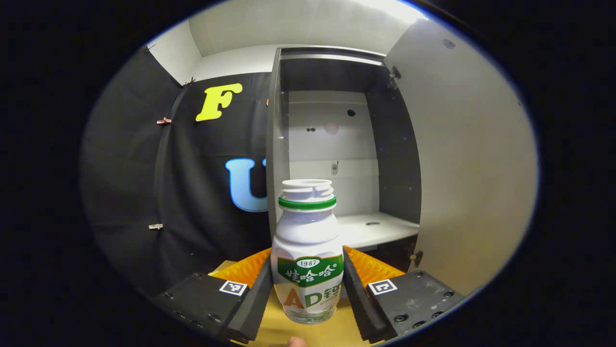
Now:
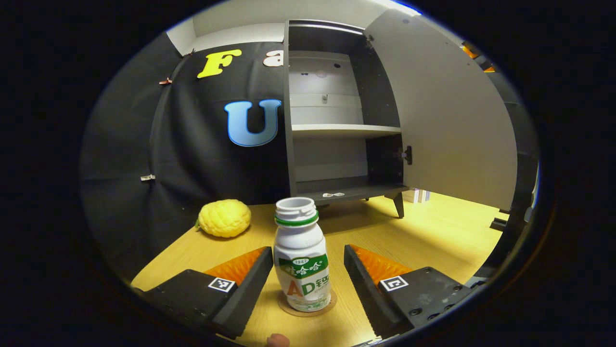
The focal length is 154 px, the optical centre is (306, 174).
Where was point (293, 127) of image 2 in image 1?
hidden
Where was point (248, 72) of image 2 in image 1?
[249, 117]
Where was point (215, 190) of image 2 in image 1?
[221, 247]
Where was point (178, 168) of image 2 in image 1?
[183, 221]
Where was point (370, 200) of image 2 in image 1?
hidden
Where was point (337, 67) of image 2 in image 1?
[351, 116]
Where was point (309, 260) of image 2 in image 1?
moved
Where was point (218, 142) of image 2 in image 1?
[221, 202]
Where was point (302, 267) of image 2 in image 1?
moved
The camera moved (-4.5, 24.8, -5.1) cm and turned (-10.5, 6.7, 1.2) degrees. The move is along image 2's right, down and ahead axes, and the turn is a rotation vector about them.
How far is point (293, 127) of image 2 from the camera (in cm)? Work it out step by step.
In image 1: hidden, so can't triangulate
Depth ≈ 34.2 cm
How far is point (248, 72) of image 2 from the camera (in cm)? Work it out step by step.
In image 1: (249, 117)
Lens distortion: too large to triangulate
Depth ≈ 72.6 cm
